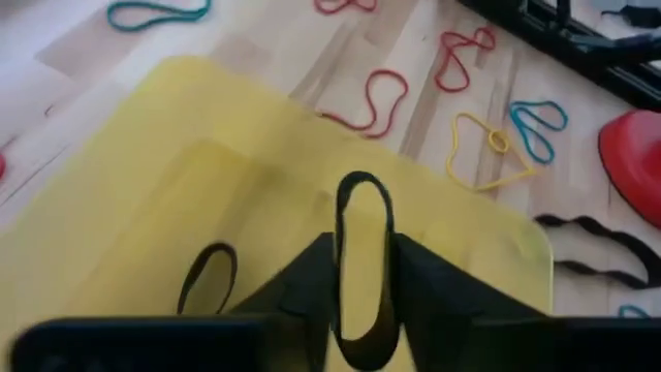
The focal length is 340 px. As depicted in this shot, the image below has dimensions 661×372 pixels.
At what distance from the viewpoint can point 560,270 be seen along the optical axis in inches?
11.10

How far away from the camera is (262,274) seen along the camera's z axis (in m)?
0.212

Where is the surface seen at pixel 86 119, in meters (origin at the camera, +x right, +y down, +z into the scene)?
(-0.165, -0.047, 0.220)

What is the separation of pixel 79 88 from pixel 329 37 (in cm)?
20.9

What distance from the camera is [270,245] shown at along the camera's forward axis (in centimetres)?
22.1

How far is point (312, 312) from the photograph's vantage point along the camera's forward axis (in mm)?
60

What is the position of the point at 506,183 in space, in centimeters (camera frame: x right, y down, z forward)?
(15.9, -0.5, 30.6)

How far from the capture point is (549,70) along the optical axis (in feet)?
1.328

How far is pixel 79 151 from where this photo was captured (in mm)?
211

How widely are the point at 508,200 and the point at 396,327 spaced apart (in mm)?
242

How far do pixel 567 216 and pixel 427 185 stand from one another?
14.9cm

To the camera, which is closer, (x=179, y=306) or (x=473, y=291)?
(x=473, y=291)

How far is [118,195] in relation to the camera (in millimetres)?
207

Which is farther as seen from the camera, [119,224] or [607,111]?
[607,111]

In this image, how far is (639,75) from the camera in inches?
16.80

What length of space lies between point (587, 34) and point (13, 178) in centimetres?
60.5

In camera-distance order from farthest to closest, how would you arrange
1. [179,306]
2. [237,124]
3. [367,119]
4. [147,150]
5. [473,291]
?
[367,119] > [237,124] > [147,150] > [179,306] > [473,291]

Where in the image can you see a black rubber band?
(363, 248)
